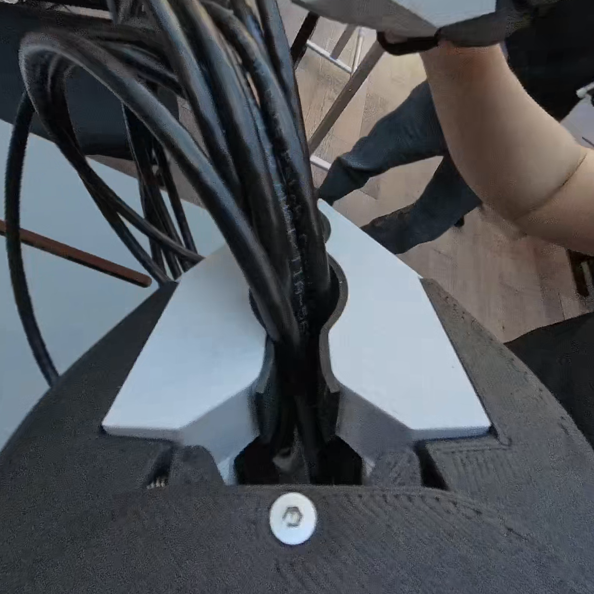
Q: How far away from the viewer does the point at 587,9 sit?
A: The depth is 28.1 inches.
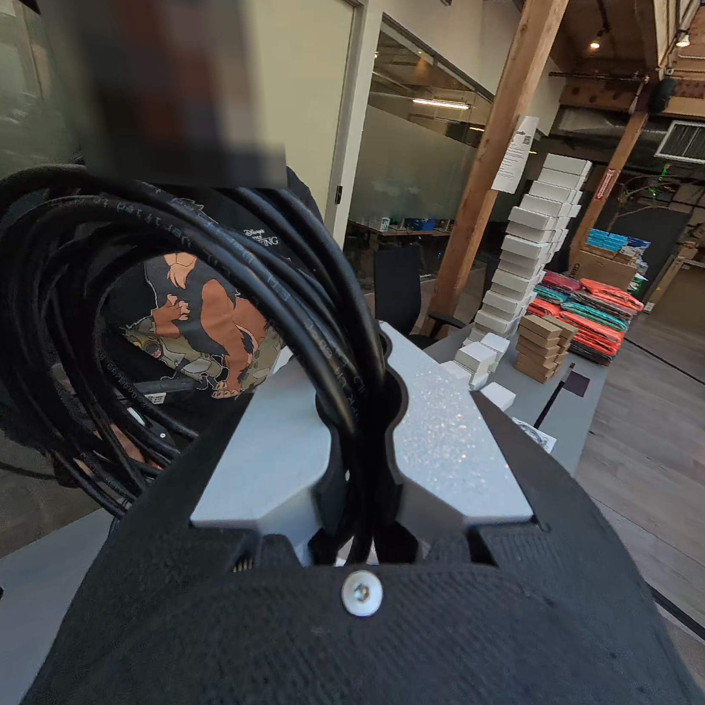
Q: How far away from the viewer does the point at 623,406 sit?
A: The depth is 120.0 inches.
